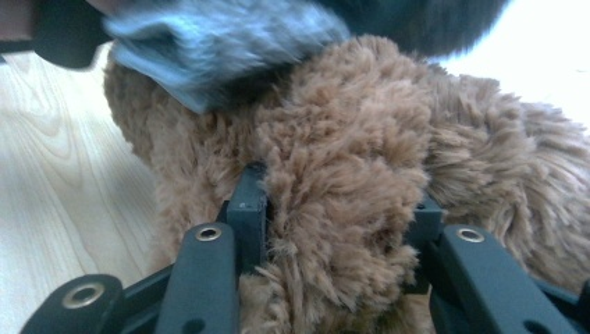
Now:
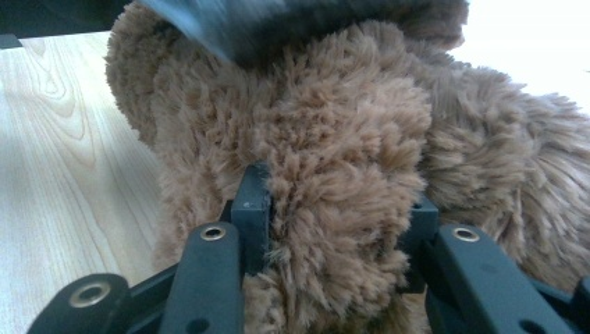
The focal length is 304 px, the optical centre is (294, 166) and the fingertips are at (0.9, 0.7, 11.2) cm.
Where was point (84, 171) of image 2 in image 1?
[70, 192]
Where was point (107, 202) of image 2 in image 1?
[94, 222]
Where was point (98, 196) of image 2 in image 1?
[84, 216]
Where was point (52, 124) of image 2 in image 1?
[37, 143]
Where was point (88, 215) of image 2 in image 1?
[73, 234]
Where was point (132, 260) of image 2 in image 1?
[123, 273]
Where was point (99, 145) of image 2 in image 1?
[87, 166]
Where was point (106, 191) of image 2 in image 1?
[93, 211]
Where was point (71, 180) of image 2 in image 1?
[57, 201]
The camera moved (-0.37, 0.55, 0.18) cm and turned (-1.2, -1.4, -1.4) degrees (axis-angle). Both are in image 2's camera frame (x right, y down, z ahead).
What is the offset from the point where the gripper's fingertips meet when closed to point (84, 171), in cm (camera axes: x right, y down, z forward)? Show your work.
In image 1: (70, 192)
Lens distortion: small
With the camera's turn undone = (70, 192) rotated by (1.2, 1.4, 1.4) degrees = (81, 180)
Parallax in y = 180 − 171 = 9 px, too small to triangulate
Estimated depth ≈ 20.9 cm
Right of the camera ≈ -14.6 cm
Down from the camera ≈ 0.4 cm
From the fingertips = (right, down, depth) − fingertips = (-14.6, 0.4, 20.9) − (0.9, 0.7, 11.2) = (-15.5, -0.3, 9.7) cm
Would the fingertips close on that exact spot? no
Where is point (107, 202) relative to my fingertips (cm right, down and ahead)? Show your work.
In image 1: (94, 222)
Lens distortion: small
With the camera's turn undone = (94, 222) rotated by (1.2, 1.4, 1.4) degrees = (104, 210)
Parallax in y = 210 − 202 = 8 px, too small to triangulate
Estimated depth ≈ 19.1 cm
Right of the camera ≈ -11.9 cm
Down from the camera ≈ 2.3 cm
From the fingertips = (right, down, depth) − fingertips = (-11.9, 2.3, 19.1) − (0.9, 0.7, 11.2) = (-12.8, 1.6, 7.9) cm
Would the fingertips close on that exact spot? no
